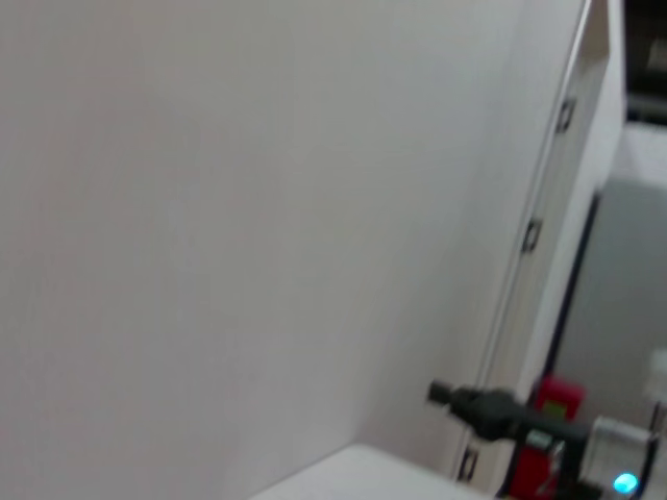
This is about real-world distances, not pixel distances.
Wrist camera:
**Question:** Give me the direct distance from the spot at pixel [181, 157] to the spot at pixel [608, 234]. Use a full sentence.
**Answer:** The straight-line distance between the spot at pixel [181, 157] and the spot at pixel [608, 234] is 2.87 metres.

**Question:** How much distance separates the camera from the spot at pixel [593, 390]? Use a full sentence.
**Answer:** The distance from the camera to the spot at pixel [593, 390] is 2.94 metres.

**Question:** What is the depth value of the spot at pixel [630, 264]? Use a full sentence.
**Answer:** The spot at pixel [630, 264] is at a depth of 2.91 metres.

